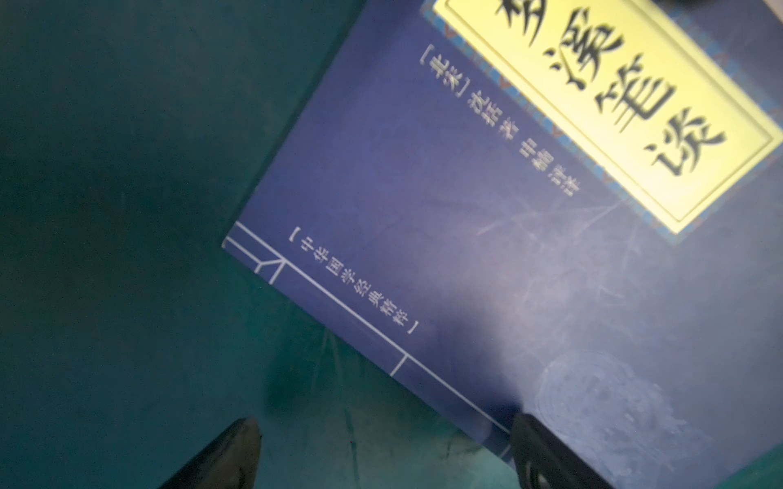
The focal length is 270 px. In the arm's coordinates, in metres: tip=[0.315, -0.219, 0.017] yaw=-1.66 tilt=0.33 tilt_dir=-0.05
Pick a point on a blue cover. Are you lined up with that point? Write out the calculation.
Blue cover: at (518, 296)
Where the gripper would land: (388, 394)
Error right in the image ≈ 0.043 m
Error up in the image ≈ 0.037 m
Image right, in the arm's axes = (cos(yaw), sin(yaw)) = (cos(-1.66), sin(-1.66)) = (-0.089, -0.996)
Image up, in the arm's axes = (-sin(yaw), cos(yaw)) = (0.996, -0.089)
Move = error right × image right + error up × image up = 0.043 × (-0.089, -0.996) + 0.037 × (0.996, -0.089) = (0.033, -0.046) m
New position = tip + move = (0.315, -0.219) + (0.033, -0.046) = (0.348, -0.265) m
Distance to move = √(0.033² + (-0.046)²) = 0.057 m
Lined up (within 0.02 m)? 0.057 ≥ 0.02, so no
